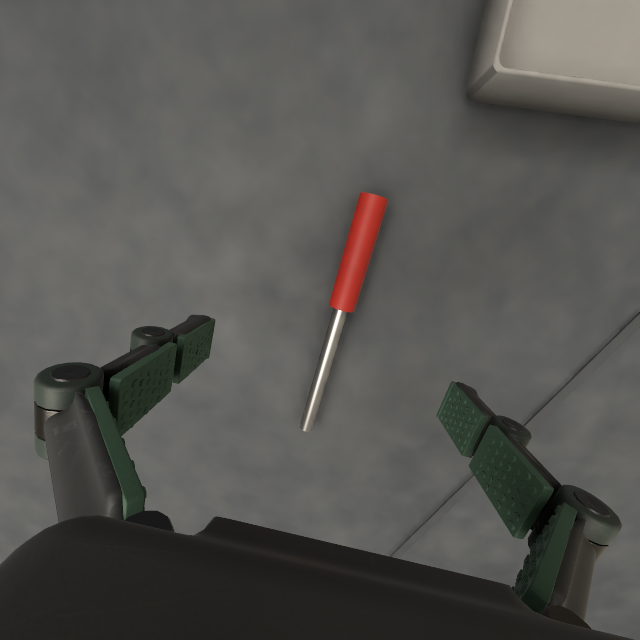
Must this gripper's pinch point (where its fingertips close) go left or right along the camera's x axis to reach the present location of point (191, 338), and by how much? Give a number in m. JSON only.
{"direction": "left", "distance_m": 0.066}

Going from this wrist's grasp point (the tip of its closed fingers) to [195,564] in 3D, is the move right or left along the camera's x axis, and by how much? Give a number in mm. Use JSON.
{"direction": "left", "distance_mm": 21}

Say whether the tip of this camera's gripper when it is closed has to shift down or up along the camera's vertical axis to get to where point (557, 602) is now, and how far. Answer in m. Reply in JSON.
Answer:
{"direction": "down", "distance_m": 0.033}

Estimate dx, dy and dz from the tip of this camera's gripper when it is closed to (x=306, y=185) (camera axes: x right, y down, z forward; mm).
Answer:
(-19, -160, 115)

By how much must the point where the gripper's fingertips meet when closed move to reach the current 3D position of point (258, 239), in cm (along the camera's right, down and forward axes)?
(-6.9, -11.1, 13.1)

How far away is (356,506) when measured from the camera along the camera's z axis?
386 millimetres

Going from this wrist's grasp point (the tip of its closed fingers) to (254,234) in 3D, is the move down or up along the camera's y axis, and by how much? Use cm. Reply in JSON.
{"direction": "up", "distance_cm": 11.6}

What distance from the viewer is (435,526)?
39.0 centimetres

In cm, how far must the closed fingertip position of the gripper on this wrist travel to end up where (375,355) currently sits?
17.0

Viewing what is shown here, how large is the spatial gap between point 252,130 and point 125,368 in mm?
261

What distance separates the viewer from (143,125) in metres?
0.275

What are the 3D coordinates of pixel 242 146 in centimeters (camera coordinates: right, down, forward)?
(-7.4, -16.6, 27.6)

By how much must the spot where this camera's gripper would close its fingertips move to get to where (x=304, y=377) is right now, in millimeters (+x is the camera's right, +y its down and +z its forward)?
(-24, 39, 171)

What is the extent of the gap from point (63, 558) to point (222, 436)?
0.367 meters

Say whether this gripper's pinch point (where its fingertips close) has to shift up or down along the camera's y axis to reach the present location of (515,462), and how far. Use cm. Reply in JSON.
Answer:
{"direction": "down", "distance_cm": 2.6}

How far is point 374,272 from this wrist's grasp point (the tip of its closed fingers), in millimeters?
164

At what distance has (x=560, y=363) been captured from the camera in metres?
0.321

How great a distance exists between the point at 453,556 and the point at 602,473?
0.220 metres

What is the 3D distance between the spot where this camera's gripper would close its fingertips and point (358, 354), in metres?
0.165

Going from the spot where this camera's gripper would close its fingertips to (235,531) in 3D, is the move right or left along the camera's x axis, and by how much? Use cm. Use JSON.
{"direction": "left", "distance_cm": 1.9}
